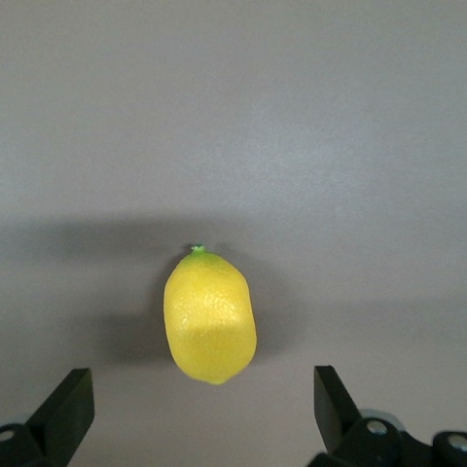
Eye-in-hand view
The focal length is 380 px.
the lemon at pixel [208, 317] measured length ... 93mm
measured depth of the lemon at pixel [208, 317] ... 225mm
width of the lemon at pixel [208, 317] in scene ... 55mm
